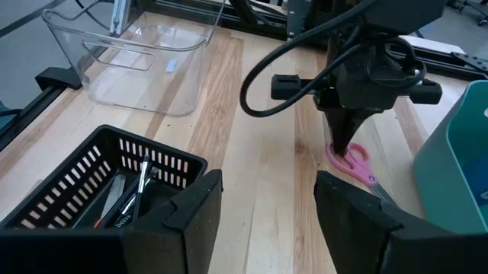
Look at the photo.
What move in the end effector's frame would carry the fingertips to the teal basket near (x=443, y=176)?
right: 0.20 m; down: 0.08 m; forward: 0.14 m
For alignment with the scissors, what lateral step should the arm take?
right: 0.14 m
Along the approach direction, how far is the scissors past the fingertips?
0.19 m
